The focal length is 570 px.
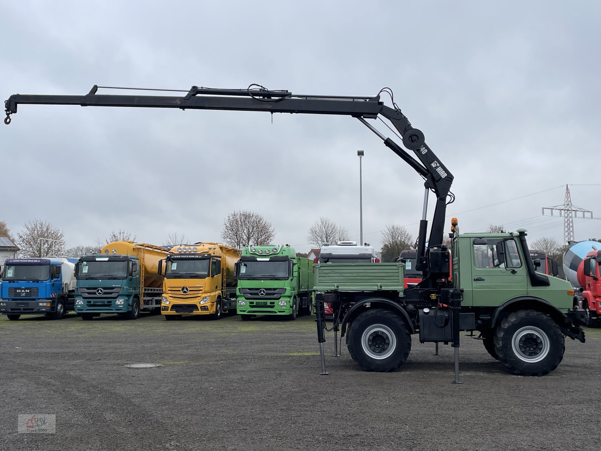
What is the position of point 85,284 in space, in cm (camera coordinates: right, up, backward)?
(-939, -257, -2511)

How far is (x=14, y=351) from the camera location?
545 inches

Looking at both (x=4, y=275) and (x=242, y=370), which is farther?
(x=4, y=275)

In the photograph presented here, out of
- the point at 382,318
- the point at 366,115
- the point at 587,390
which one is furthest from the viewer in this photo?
the point at 366,115

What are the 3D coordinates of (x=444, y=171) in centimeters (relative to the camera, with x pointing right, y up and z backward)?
(308, 115, -1232)

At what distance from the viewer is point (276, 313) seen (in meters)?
23.7

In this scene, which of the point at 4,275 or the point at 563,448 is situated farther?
the point at 4,275

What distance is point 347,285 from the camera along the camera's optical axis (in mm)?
10992

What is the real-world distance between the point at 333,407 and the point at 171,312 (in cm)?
1785

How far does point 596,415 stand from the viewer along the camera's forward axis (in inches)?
283

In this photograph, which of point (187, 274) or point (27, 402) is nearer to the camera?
point (27, 402)

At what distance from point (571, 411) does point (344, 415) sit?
292 cm

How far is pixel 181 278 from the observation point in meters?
24.6

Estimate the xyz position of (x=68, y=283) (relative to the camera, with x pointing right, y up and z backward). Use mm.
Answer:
(-11293, -2807, -27984)

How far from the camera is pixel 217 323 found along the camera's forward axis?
918 inches

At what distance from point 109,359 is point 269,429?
6791mm

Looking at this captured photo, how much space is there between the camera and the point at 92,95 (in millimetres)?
13023

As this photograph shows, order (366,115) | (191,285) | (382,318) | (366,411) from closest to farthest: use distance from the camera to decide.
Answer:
(366,411)
(382,318)
(366,115)
(191,285)

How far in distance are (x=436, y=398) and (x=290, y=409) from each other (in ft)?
7.16

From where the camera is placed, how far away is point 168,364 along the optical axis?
11.5 meters

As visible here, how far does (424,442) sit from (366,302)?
4761 millimetres

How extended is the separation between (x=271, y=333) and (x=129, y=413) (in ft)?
36.1

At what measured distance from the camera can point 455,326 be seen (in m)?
10.1
